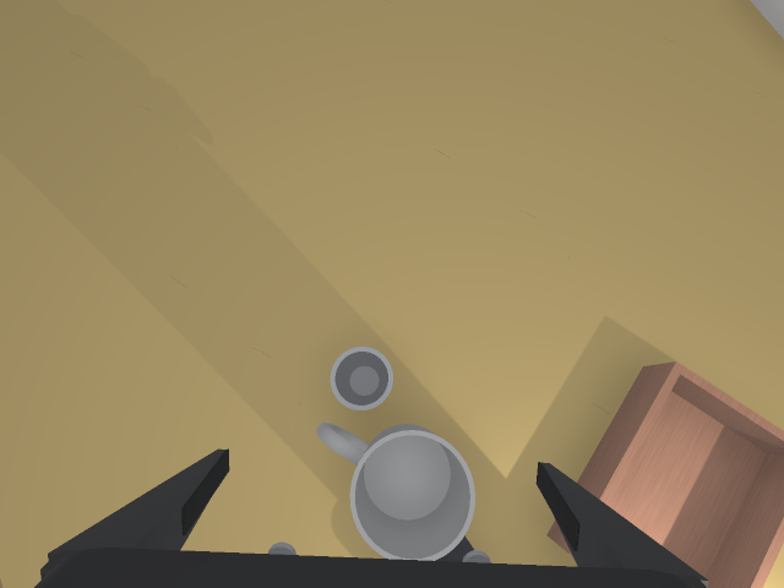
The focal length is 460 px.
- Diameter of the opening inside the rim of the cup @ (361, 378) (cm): 4
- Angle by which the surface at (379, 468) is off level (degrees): 0
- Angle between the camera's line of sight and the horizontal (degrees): 77
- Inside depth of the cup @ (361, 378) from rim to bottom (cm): 4
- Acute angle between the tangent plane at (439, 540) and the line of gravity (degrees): 0
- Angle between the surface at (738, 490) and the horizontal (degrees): 0
